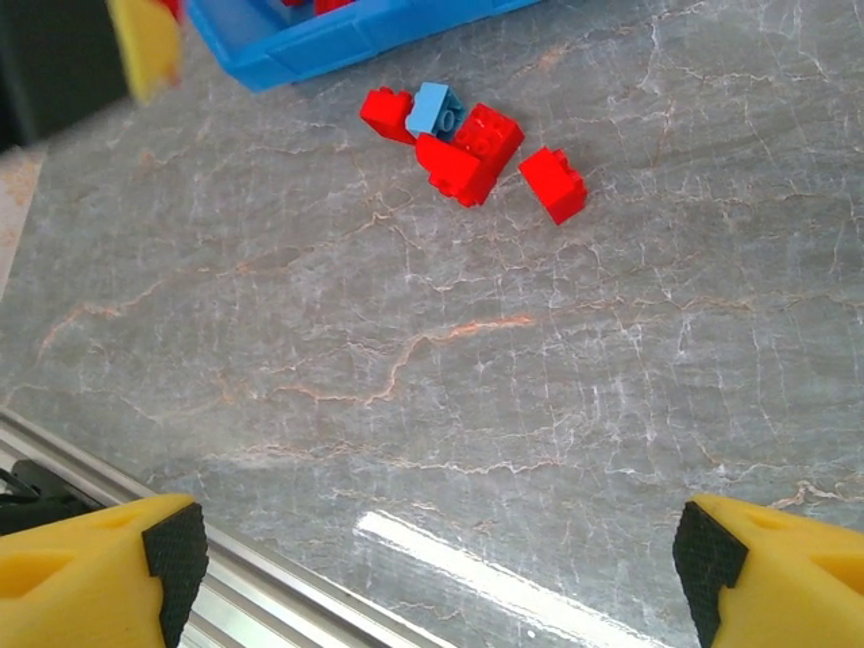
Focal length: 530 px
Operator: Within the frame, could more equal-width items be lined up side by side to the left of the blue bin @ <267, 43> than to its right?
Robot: no
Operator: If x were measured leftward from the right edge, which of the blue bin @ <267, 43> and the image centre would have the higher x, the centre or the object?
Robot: the object
